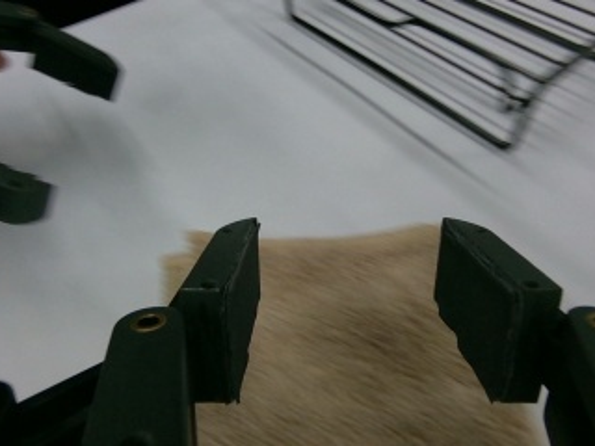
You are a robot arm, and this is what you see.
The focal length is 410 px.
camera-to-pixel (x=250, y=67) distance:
0.279m.
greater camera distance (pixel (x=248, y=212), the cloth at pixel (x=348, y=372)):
Pixel (x=248, y=212).
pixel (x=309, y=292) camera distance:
0.167m.
